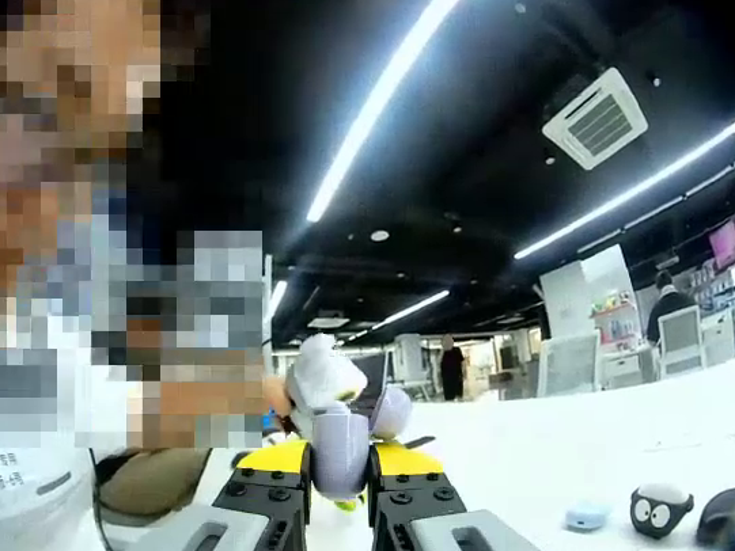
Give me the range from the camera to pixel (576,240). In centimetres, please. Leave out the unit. 376
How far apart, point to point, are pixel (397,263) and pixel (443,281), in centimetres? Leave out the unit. 111
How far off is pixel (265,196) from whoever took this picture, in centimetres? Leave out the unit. 272
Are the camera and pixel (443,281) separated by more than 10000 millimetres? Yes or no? no
